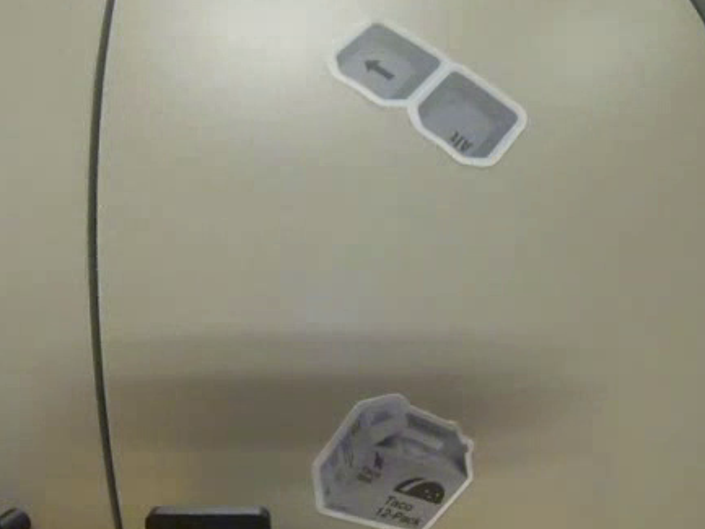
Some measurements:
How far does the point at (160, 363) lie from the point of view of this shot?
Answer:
Roughly 13.2 cm
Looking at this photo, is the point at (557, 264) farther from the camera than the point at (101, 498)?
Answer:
Yes
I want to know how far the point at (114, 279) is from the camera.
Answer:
Roughly 13.2 cm
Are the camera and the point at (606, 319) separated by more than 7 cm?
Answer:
Yes
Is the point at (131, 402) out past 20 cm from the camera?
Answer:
No
